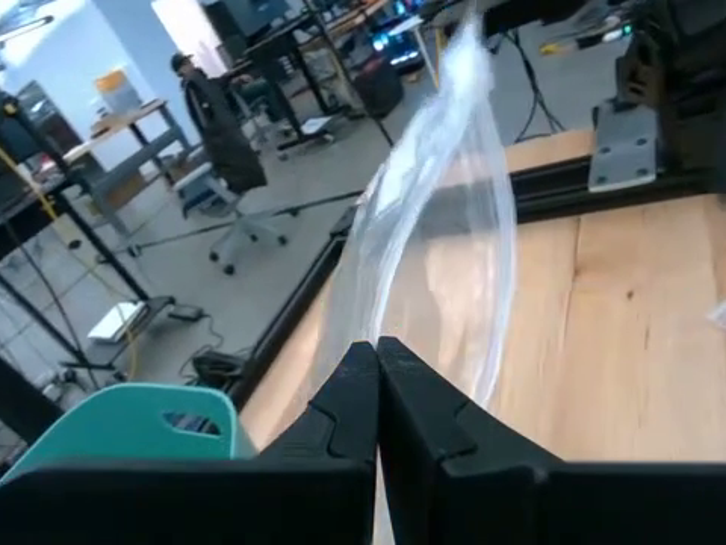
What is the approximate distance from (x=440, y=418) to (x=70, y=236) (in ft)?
10.344

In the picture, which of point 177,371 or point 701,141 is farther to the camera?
point 177,371

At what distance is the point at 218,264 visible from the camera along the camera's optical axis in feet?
10.575

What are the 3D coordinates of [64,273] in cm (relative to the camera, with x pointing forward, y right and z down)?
(335.2, -213.2, 0.5)

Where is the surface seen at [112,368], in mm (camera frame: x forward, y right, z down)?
(2552, -1352, 518)

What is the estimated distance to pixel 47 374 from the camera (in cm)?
269.8

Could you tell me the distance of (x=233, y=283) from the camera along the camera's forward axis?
2.867 meters

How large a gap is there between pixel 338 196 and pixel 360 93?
123.9cm

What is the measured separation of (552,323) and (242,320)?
223.1cm

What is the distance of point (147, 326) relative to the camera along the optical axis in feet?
9.256

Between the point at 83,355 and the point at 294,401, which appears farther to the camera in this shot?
the point at 83,355

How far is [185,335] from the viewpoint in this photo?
260.1cm

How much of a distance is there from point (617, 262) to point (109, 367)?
272.4 centimetres

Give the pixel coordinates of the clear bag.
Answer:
(428, 273)

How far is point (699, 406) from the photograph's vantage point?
0.273 m

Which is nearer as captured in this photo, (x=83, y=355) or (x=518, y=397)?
(x=518, y=397)

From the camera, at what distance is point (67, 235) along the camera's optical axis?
2.692 meters

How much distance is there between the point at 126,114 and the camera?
166.99 inches
